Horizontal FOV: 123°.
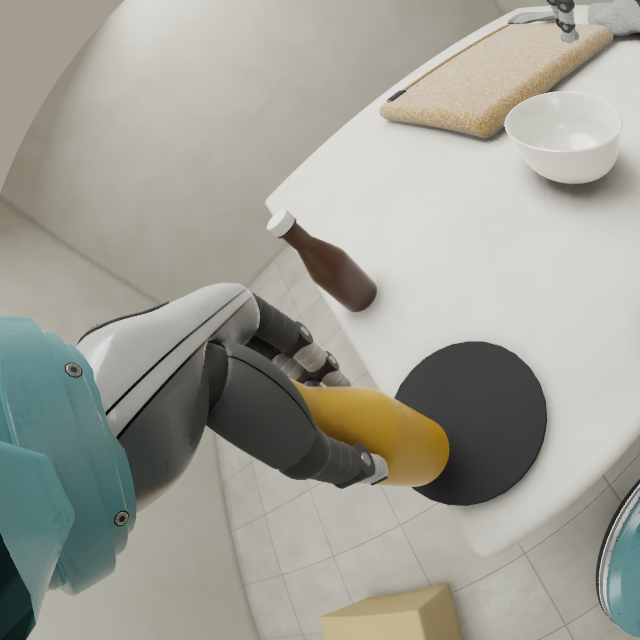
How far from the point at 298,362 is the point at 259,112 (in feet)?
7.074

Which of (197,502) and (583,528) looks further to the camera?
(197,502)

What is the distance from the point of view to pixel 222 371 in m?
0.081

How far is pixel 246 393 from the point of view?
0.081 m

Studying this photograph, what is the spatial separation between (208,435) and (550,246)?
6.478 ft

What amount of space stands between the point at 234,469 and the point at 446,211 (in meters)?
1.671

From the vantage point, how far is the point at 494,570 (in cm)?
56.2

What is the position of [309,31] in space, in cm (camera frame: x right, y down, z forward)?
(-7.4, -203.3, 139.6)

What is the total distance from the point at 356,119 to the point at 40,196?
7.571ft

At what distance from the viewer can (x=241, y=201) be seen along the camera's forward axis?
2065 millimetres

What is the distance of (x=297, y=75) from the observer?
63.02 inches

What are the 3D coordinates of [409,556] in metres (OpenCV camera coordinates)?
(0.305, 0.805, 0.758)

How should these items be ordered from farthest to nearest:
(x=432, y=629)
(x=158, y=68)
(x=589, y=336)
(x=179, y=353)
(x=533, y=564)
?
(x=158, y=68), (x=533, y=564), (x=432, y=629), (x=589, y=336), (x=179, y=353)

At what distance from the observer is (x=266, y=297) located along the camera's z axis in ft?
7.257

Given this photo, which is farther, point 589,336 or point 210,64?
point 210,64

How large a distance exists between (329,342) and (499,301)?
1246 mm

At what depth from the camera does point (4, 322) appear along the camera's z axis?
0.112 ft

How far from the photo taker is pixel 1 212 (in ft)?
3.901

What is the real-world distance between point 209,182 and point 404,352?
81.04 inches

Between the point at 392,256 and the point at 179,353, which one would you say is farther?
the point at 392,256

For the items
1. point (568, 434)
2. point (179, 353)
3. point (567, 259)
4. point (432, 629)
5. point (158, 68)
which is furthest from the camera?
point (158, 68)

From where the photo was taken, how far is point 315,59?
1551mm

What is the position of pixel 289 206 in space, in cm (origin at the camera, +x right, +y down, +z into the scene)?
(-9.4, -34.8, 86.6)
